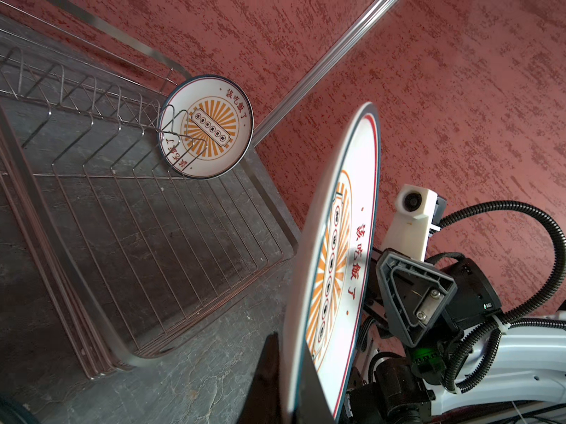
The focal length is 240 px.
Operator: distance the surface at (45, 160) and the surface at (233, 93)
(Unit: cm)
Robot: About 28.0 cm.
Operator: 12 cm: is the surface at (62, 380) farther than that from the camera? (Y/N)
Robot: Y.
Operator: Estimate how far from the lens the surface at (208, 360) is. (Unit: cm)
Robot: About 30.2 cm.
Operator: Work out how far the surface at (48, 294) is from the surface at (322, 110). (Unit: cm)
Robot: About 81.0 cm.
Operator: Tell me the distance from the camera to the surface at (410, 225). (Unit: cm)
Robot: About 25.9 cm.
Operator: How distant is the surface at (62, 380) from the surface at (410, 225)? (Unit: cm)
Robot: About 34.7 cm.
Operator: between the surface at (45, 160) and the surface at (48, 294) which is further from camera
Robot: The surface at (45, 160).
